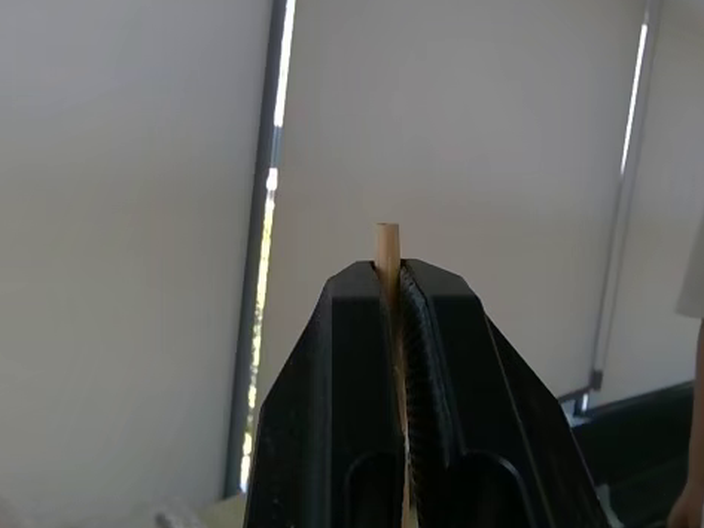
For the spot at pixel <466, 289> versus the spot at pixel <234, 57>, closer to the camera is the spot at pixel <466, 289>.
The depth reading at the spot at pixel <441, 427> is 6.5 centimeters.
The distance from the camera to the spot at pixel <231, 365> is 95.0 centimeters.
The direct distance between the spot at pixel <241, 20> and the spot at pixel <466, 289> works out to 85.0 centimeters.
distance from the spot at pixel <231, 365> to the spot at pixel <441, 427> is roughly 91.9 centimeters
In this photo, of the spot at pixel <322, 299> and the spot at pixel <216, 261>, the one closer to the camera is the spot at pixel <322, 299>.
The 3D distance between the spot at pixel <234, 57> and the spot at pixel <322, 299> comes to 83.2 centimeters.
